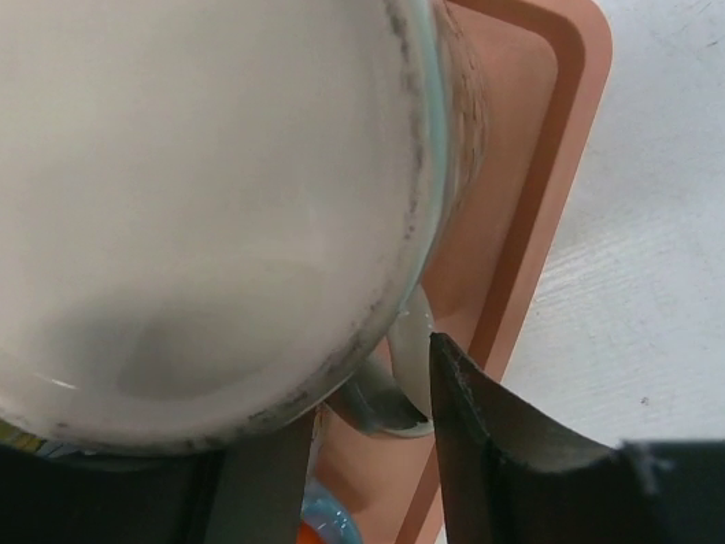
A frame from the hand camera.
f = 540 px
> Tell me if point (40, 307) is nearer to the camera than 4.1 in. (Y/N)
Y
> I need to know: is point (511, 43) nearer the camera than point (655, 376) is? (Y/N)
Y
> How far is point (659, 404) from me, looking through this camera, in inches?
8.5 in
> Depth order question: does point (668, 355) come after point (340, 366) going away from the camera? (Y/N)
Y
